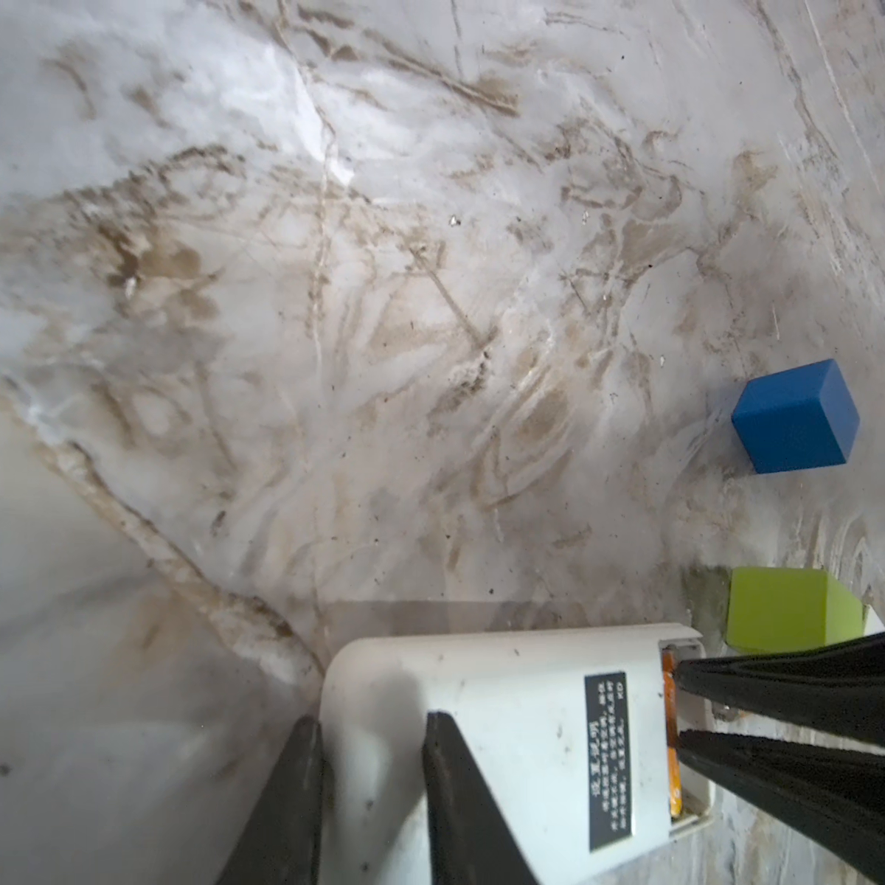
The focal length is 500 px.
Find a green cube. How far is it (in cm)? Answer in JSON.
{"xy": [791, 606], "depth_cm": 17.7}
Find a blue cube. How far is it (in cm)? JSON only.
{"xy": [796, 416], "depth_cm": 19.5}
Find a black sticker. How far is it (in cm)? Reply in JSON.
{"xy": [610, 776], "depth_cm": 12.2}
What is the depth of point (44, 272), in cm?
9.2
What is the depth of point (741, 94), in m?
0.264
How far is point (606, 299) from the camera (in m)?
0.179
